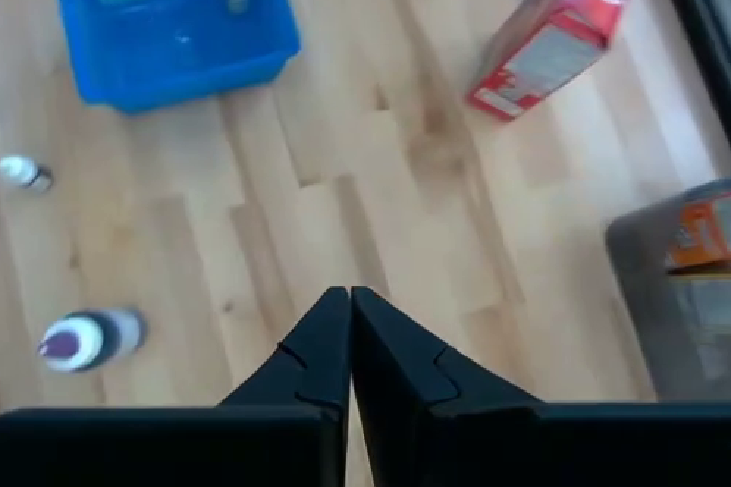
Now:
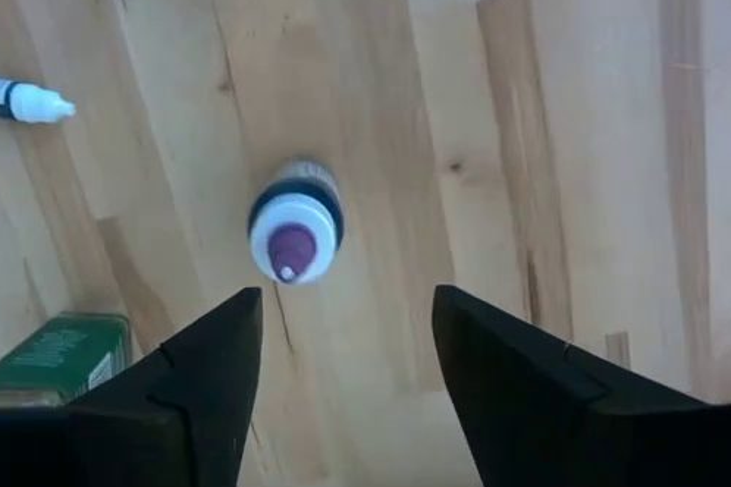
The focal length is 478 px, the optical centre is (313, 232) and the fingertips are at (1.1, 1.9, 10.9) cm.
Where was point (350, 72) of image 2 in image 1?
[155, 253]
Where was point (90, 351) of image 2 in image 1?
out of view
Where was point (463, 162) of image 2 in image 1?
[232, 305]
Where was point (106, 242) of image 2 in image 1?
out of view
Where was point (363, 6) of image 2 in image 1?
[163, 217]
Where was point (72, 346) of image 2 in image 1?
out of view
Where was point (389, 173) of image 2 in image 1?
[183, 314]
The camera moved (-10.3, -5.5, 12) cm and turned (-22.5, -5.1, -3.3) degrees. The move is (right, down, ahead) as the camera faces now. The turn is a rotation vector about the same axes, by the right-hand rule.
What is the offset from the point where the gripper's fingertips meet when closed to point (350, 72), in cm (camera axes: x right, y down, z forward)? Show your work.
In image 1: (155, 253)
Lens distortion: small
With the camera's turn undone = (155, 253) rotated by (22.5, 5.1, 3.3) degrees = (197, 52)
Parallax in x = 197 - 350 = -153 px
Pixels from centre = 197 - 313 = -116 px
Depth = (focal length · move right - pixels from centre · move ahead) / parallax = (478 · (-10.3) - (-116) · 12) / (-153) = (-4923.4 - (-1392)) / (-153) = -3531.4 / (-153) = 23.1 cm
Right of the camera = (x - centre x) · depth / focal length = (350 - 313) · 23.1 / 478 = 1.8 cm
Down from the camera = (y - centre y) · depth / focal length = (72 - 232) · 23.1 / 478 = -7.7 cm
From the fingertips = (right, down, depth) - fingertips = (1.8, -7.7, 23.1) - (1.1, 1.9, 10.9) = (0.7, -9.6, 12.2) cm
Between the fingers? no
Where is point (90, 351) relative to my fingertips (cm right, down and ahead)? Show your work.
In image 1: out of view, so can't triangulate
Depth by eye ≈ 22.8 cm
Right of the camera = (x - centre x) · depth / focal length = (90 - 313) · 22.8 / 478 = -10.6 cm
Down from the camera = (y - centre y) · depth / focal length = (351 - 232) · 22.8 / 478 = 5.7 cm
From the fingertips = (right, down, depth) - fingertips = (-10.6, 5.7, 22.8) - (1.1, 1.9, 10.9) = (-11.7, 3.8, 11.9) cm
Between the fingers? no
